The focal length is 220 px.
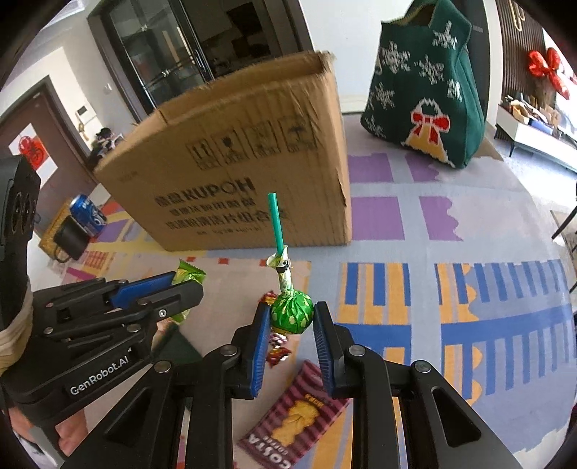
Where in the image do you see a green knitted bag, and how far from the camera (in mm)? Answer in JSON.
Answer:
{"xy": [429, 90], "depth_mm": 163}

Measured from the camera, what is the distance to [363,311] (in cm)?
16.0

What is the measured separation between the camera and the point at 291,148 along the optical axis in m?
0.118

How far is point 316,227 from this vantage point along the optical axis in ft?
0.587

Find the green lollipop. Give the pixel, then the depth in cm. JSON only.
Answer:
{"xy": [291, 312], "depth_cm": 10.8}

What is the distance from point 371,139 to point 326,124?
0.788 ft

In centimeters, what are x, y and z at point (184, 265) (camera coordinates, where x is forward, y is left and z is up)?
(14.5, 7.6, -1.2)

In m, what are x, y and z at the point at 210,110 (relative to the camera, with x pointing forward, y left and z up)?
(0.099, 0.044, 0.076)

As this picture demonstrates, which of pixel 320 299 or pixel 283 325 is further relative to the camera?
pixel 320 299

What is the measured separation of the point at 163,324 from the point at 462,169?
391mm

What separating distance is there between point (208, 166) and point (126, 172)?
85 millimetres

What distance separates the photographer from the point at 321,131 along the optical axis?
0.106 meters

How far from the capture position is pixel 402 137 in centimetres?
23.7

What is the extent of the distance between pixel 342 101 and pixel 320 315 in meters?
0.519

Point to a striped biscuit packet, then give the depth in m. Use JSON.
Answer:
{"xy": [295, 418], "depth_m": 0.117}

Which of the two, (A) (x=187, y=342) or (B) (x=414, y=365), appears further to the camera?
(A) (x=187, y=342)

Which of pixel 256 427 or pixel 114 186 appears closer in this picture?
pixel 256 427

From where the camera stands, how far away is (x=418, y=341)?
0.134m

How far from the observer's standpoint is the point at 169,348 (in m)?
0.170

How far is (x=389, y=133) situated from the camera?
25.3cm

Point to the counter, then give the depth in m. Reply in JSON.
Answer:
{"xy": [468, 223], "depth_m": 0.174}
